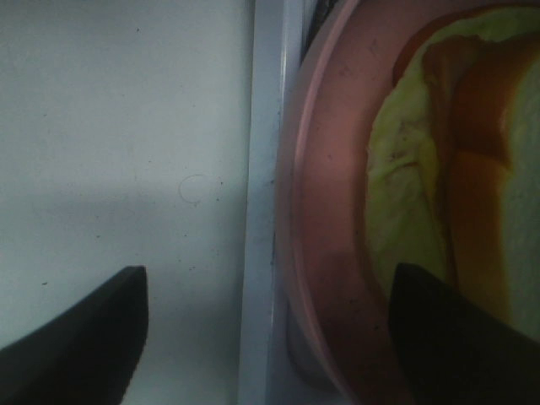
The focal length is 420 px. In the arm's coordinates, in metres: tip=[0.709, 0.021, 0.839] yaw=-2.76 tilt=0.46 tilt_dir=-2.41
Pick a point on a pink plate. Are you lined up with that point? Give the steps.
Pink plate: pixel (321, 261)
Spot straight below the gripper: (183, 213)
Gap right in the picture ≈ 0.035 m
Gap up in the picture ≈ -0.005 m
Picture right, in the arm's axes = (cos(yaw), sin(yaw)) = (cos(-2.76), sin(-2.76)) = (-0.928, -0.372)
Picture up, in the arm's axes = (-sin(yaw), cos(yaw)) = (0.372, -0.928)
Move = gap right × picture right + gap up × picture up = 0.035 × (-0.928, -0.372) + (-0.005) × (0.372, -0.928) = (-0.034, -0.008) m
New position = tip + move = (0.709, 0.021) + (-0.034, -0.008) = (0.675, 0.013) m
Distance to move = √((-0.034)² + (-0.008)²) = 0.035 m
Lined up (within 0.02 m)? 0.035 ≥ 0.02, so no
